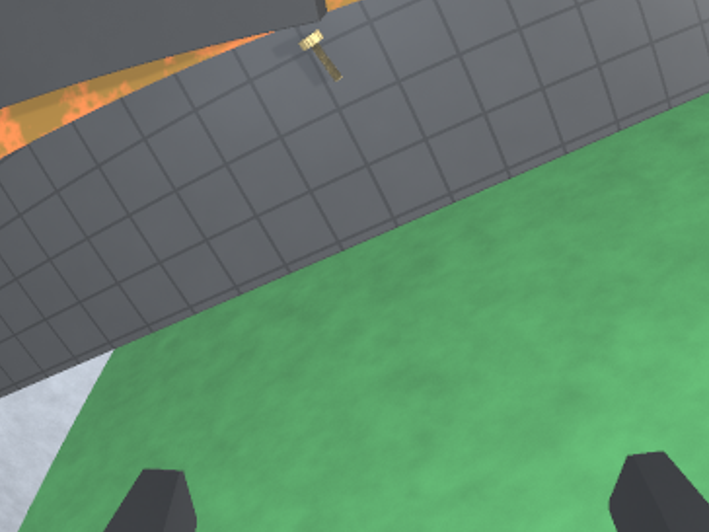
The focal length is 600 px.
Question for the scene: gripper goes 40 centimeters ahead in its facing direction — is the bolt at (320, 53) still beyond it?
nope
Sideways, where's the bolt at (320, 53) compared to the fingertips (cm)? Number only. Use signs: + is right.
-2.5
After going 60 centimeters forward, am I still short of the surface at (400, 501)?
nope
